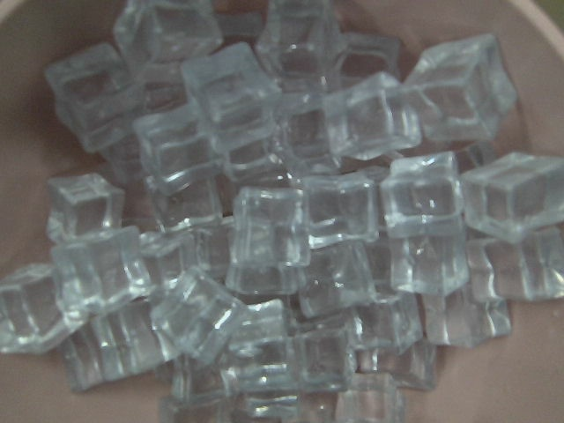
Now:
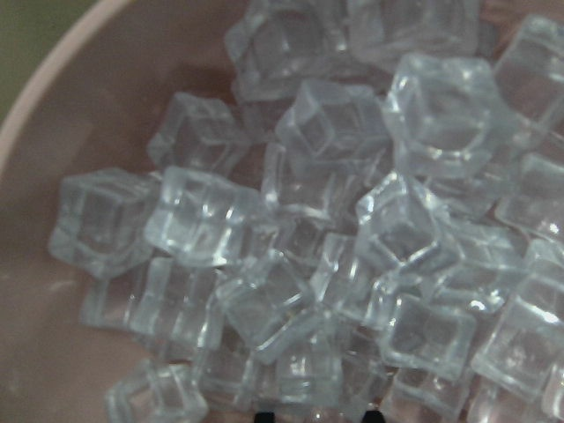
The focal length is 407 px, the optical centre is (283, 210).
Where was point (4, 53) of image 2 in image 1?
out of view
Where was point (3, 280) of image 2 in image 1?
out of view
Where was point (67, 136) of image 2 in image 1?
out of view
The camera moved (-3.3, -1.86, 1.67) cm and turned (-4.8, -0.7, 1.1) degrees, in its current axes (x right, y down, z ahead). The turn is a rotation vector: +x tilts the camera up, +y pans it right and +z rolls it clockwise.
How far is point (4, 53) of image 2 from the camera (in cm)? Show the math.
Match in image 1: out of view, so can't triangulate
Estimated depth ~ 16.6 cm
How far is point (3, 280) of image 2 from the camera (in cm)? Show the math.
Match in image 1: out of view, so can't triangulate
Estimated depth ~ 9.6 cm
